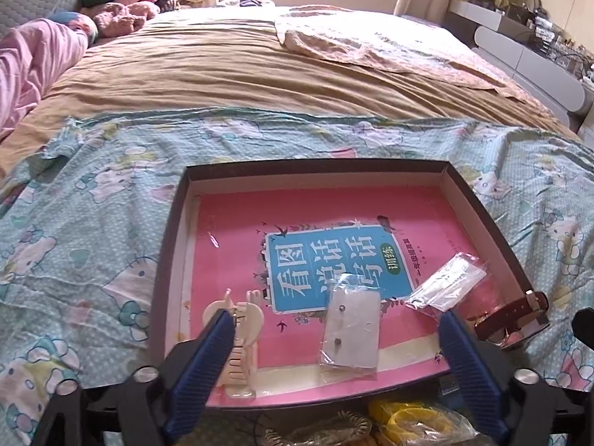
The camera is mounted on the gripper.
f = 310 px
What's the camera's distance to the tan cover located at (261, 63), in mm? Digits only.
593

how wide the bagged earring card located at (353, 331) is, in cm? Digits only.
4.1

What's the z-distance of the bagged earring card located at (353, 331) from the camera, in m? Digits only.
0.217

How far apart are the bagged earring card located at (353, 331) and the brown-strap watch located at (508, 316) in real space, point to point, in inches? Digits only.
4.6

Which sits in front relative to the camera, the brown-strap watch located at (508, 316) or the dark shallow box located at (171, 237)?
brown-strap watch

